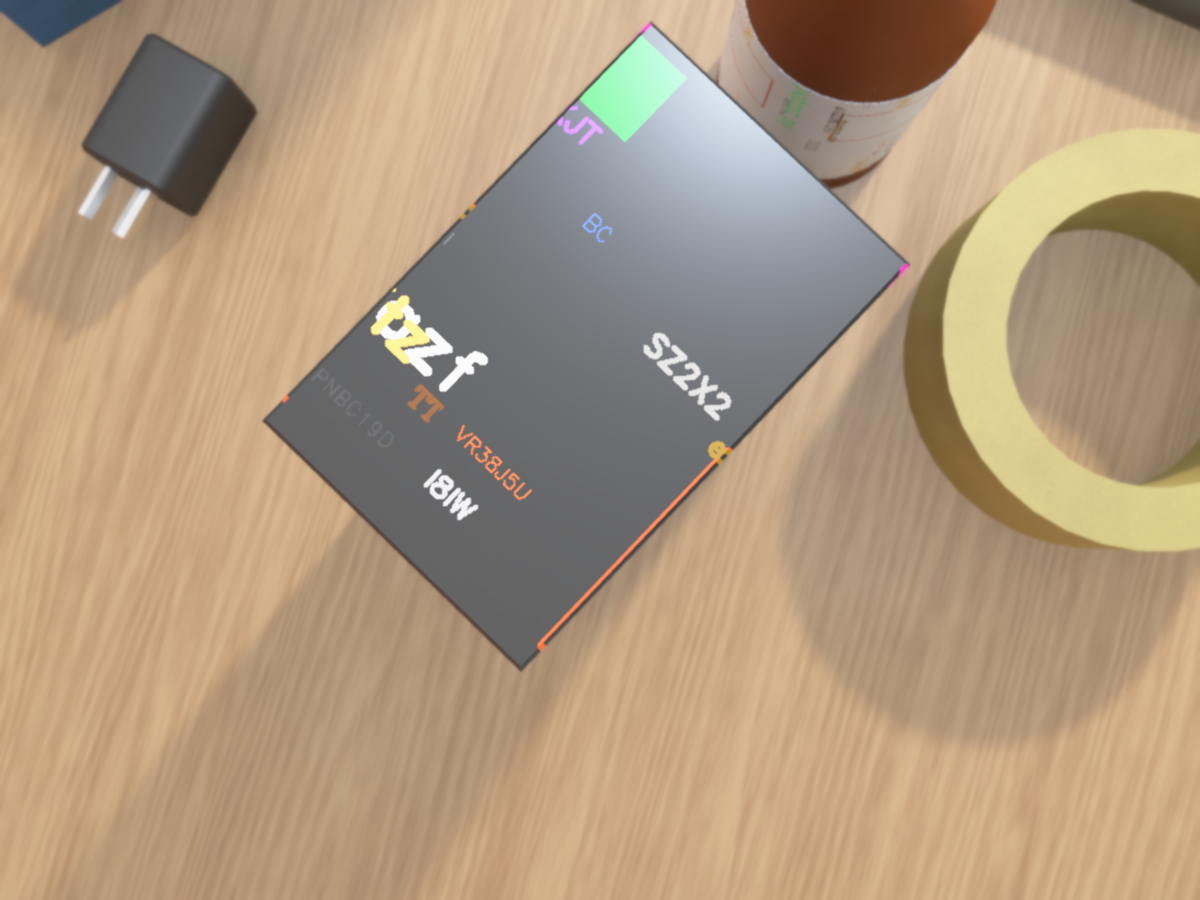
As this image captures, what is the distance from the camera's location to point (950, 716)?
15.76 inches

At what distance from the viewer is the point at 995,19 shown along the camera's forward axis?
41.1 centimetres

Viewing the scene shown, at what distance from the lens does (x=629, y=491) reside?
24.3 cm

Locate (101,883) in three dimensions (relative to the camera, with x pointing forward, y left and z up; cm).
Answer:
(39.9, 14.1, -12.3)

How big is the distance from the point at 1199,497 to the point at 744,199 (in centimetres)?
17.6

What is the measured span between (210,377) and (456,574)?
7.51 inches

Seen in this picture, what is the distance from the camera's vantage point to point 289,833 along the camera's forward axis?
1.311 feet

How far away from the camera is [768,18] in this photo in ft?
1.01

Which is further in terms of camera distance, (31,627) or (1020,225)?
(31,627)

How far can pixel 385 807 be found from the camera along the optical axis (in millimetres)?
400

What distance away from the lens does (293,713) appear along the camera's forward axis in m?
0.40

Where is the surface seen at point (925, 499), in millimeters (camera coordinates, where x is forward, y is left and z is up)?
(404, -93, -14)

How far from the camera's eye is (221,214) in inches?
16.10

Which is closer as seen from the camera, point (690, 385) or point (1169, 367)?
point (690, 385)

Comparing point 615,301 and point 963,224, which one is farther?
point 963,224

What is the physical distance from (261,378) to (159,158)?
68mm

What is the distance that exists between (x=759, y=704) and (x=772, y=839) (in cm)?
3.8
